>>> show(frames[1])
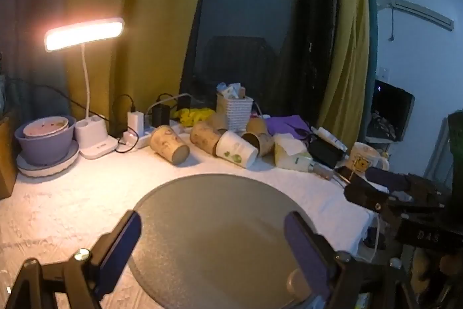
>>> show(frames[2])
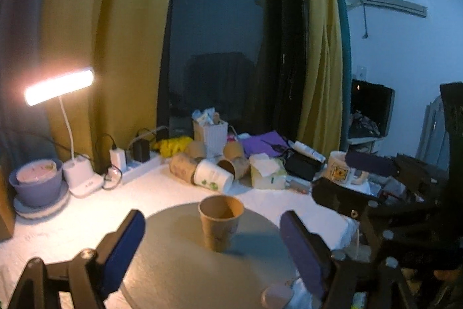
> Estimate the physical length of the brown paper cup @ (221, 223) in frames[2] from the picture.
9.4 centimeters
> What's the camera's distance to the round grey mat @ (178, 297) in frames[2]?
24.6 centimeters
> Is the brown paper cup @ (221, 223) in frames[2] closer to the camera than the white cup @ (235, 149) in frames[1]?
yes
